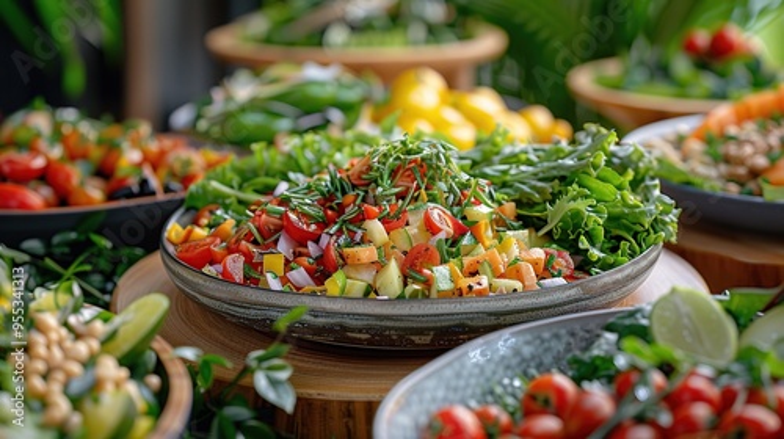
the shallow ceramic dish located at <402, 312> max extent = 249 mm.
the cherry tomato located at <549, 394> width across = 27 mm.
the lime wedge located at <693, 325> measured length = 46 mm.
